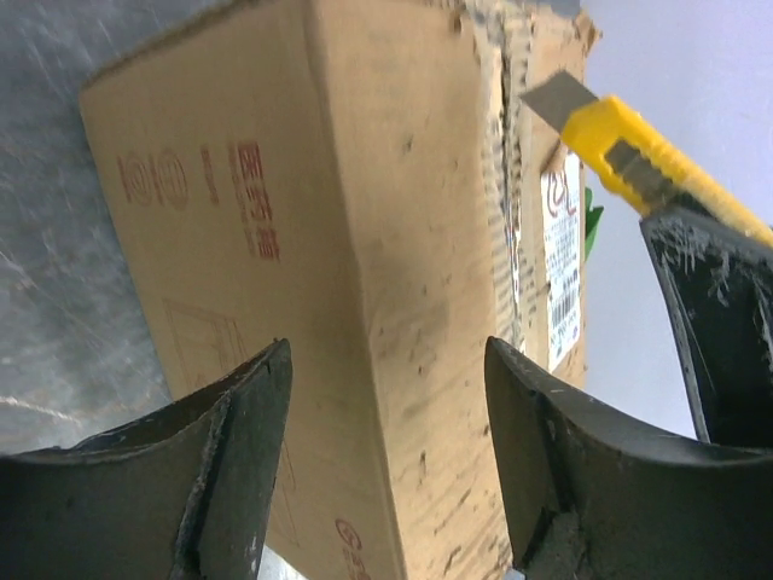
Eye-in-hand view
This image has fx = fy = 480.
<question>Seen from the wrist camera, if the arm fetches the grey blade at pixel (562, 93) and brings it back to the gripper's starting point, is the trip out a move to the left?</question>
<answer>No.</answer>
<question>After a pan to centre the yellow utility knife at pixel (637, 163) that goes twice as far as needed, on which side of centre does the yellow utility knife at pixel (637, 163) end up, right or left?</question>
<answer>Left.</answer>
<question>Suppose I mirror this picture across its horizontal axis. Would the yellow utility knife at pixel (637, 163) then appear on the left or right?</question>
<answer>Right.</answer>
